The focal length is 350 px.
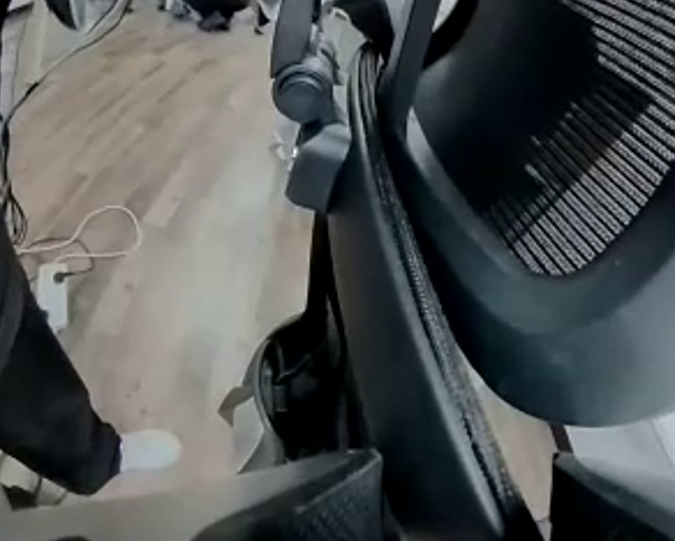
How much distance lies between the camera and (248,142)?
205.5cm

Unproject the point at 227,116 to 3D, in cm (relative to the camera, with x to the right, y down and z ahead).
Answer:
(-70.1, -91.2, 215.6)

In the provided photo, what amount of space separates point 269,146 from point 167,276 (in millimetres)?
1114

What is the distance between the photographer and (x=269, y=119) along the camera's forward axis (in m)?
2.332

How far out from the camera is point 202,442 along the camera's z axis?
95.9 centimetres

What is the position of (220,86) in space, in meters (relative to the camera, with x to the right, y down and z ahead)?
(-0.855, -1.226, 2.383)

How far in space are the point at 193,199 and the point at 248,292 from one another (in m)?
0.528

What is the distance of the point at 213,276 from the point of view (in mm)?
1364

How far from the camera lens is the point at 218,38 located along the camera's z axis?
9.838 ft

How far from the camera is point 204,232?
4.905 ft

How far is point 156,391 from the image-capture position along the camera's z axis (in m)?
1.013

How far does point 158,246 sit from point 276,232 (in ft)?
1.630

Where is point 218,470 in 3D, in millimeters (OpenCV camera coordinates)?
(-353, 525, 919)

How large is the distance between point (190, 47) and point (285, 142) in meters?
1.552

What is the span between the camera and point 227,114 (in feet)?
7.140

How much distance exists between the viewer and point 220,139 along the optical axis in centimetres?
197.4
